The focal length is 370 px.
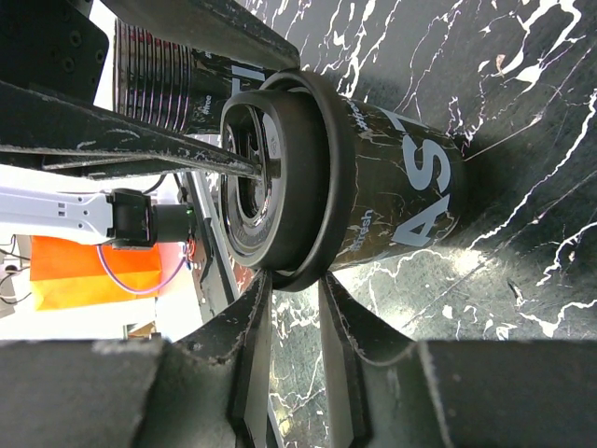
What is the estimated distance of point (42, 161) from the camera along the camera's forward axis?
0.129 metres

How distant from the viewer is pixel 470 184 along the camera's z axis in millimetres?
180

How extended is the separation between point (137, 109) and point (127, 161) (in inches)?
5.81

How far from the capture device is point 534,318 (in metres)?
0.155

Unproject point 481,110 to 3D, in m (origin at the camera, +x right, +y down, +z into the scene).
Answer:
(0.086, -0.056, 0.174)

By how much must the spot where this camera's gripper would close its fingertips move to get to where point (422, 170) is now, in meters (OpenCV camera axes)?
(0.052, -0.043, 0.002)

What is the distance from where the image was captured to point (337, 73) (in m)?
0.271

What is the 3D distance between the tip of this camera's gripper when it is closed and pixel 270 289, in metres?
0.022

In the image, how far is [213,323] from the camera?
9.0 centimetres

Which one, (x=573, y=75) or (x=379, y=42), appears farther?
(x=379, y=42)

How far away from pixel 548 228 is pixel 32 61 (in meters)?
0.203

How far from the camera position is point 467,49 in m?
0.179

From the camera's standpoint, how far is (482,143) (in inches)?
6.85

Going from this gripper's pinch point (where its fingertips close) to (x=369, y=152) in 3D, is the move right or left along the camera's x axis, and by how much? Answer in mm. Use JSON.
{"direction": "right", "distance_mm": 26}

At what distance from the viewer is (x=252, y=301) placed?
0.105m

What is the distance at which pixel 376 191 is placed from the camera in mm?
135

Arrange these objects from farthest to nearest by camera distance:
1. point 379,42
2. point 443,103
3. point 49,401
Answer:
point 379,42, point 443,103, point 49,401

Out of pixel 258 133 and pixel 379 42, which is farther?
pixel 379 42

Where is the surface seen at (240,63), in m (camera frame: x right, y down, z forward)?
(-0.052, -0.138, 0.305)

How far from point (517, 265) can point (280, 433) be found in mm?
305

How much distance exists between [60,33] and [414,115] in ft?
0.561

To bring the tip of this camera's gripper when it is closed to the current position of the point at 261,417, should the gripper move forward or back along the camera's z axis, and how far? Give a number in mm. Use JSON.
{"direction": "back", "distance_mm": 40}

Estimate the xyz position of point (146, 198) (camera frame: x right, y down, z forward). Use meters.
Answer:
(-0.236, -0.045, 0.553)

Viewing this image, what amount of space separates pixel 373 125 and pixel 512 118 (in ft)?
0.234

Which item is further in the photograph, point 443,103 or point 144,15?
point 443,103

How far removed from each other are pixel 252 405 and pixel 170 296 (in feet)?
2.600

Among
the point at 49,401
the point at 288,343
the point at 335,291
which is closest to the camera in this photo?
the point at 49,401
